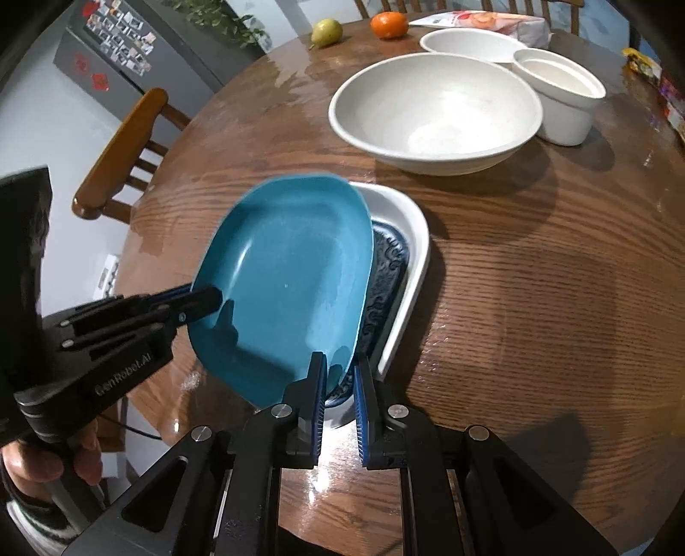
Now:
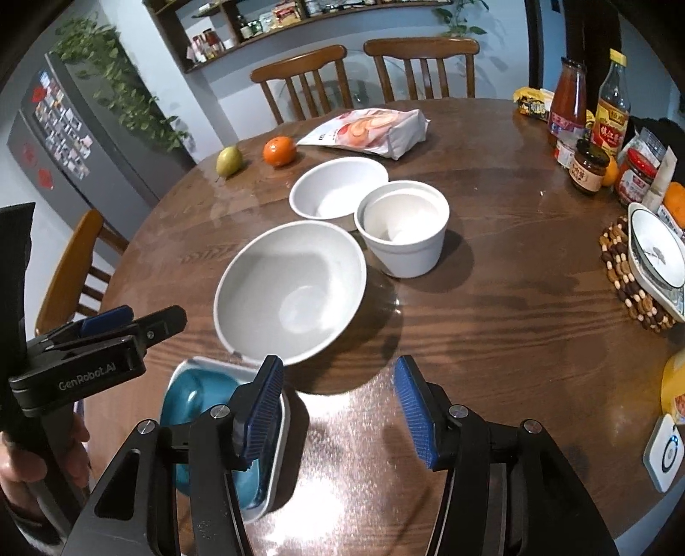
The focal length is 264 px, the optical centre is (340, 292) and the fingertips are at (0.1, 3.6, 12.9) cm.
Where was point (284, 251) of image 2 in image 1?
[419, 79]
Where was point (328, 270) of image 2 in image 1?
[474, 109]
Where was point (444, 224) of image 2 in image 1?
[602, 97]
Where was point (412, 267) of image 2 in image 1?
[566, 130]
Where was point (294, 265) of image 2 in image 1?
[429, 98]
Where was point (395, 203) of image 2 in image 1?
[544, 70]
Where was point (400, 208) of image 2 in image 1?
[548, 77]
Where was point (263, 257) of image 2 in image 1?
[392, 79]
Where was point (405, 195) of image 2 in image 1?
[553, 67]
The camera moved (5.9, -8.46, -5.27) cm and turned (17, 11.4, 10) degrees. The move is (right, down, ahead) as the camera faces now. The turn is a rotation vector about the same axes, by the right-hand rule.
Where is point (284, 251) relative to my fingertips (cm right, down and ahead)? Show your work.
In image 1: (419, 79)
Lens distortion: too large to triangulate
Estimated depth ≈ 26.7 cm
Right of the camera = (x - centre x) × depth / focal length = (284 - 340) × 26.7 / 264 = -5.7 cm
Down from the camera = (y - centre y) × depth / focal length = (251 - 292) × 26.7 / 264 = -4.1 cm
Offset = (right, down, depth) - fingertips = (-5.7, -4.1, 26.7) - (0.1, 3.6, 12.9) = (-5.8, -7.7, 13.8) cm
Between the fingers? no
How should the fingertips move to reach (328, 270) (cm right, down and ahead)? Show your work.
In image 1: (474, 109)
Lens distortion: too large to triangulate
Estimated depth ≈ 26.3 cm
Right of the camera = (x - centre x) × depth / focal length = (328 - 340) × 26.3 / 264 = -1.2 cm
Down from the camera = (y - centre y) × depth / focal length = (270 - 292) × 26.3 / 264 = -2.2 cm
Offset = (right, down, depth) - fingertips = (-1.2, -2.2, 26.3) - (0.1, 3.6, 12.9) = (-1.3, -5.8, 13.4) cm
Between the fingers? no
